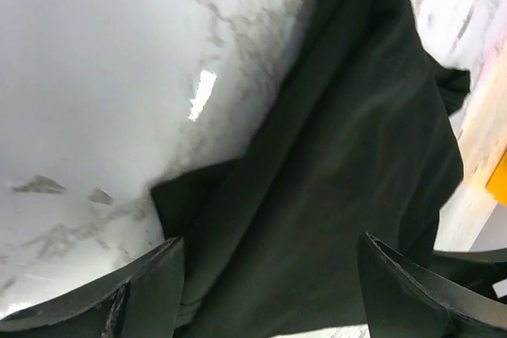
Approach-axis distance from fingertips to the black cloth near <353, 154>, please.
Around 5.1 cm to go.
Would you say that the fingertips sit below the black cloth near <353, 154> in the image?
Yes.
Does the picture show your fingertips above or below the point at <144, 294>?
The fingertips appear above the point at <144, 294> in the picture.
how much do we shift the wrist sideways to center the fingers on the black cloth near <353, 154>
From here, 4.1 cm right.
